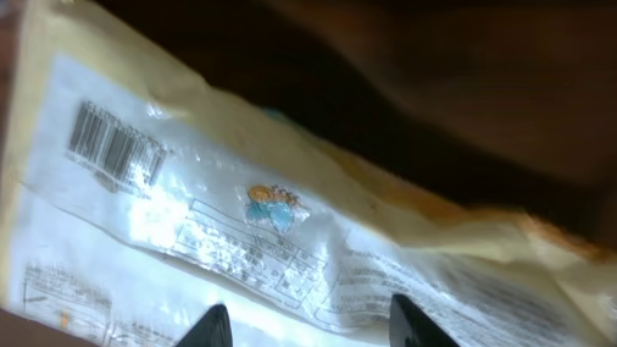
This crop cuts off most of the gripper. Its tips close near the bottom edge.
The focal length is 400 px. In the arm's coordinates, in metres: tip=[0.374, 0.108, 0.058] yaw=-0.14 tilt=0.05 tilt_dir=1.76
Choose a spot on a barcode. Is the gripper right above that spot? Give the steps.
Barcode: at (124, 153)
Going straight down, the gripper lands at: (301, 228)
Offset right in the picture ≈ -0.060 m
Offset up in the picture ≈ 0.028 m
Picture right, in the arm's axes = (cos(yaw), sin(yaw)) = (cos(-0.14), sin(-0.14)) = (0.990, -0.140)
Picture up, in the arm's axes = (-sin(yaw), cos(yaw)) = (0.140, 0.990)
Move = offset right × picture right + offset up × picture up = -0.060 × (0.990, -0.140) + 0.028 × (0.140, 0.990) = (-0.055, 0.036) m
New position = tip + move = (0.374, 0.108) + (-0.055, 0.036) = (0.319, 0.144) m
Length of the move = √((-0.055)² + 0.036²) = 0.066 m
Lined up (within 0.02 m)? 0.066 ≥ 0.02, so no
